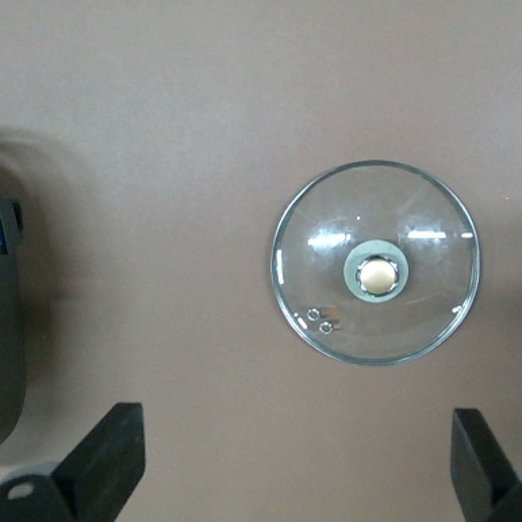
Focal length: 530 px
Prompt: For alignment with the lid seen at (376, 256), would you move the gripper left or right?
Options: left | right
Response: right

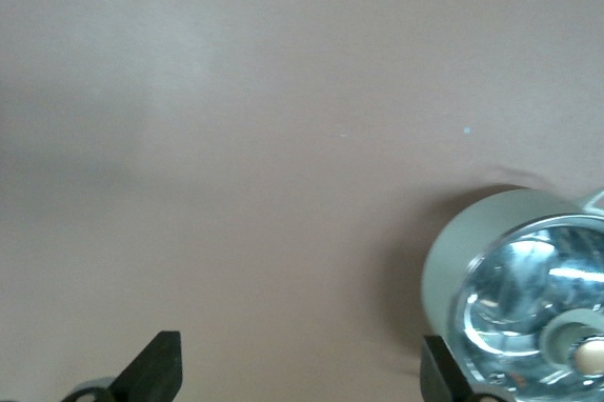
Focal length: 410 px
Prompt: For alignment with the lid, would you move the gripper left or right?
Options: left | right
Response: right

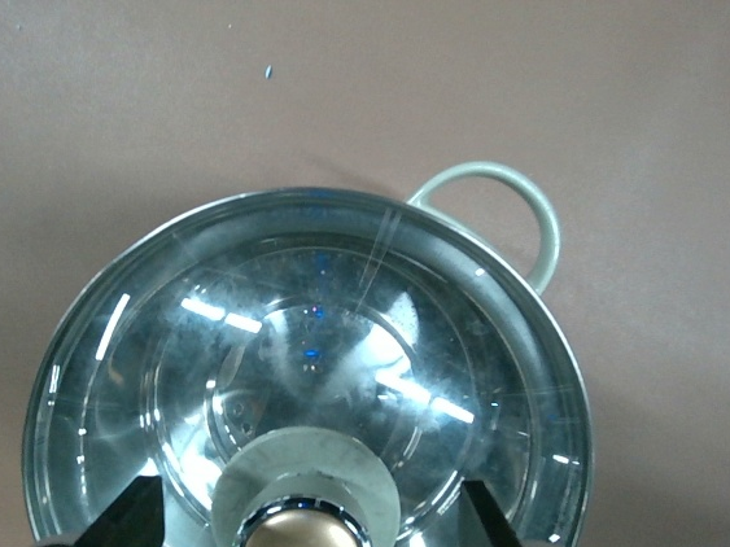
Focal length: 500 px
Prompt: For alignment with the lid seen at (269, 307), would you move the gripper left or right?
Options: left | right
Response: left

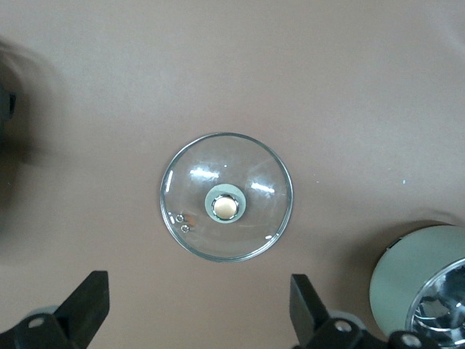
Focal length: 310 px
Prompt: For alignment with the lid seen at (226, 193), would you move the gripper left or right?
Options: left | right
Response: right

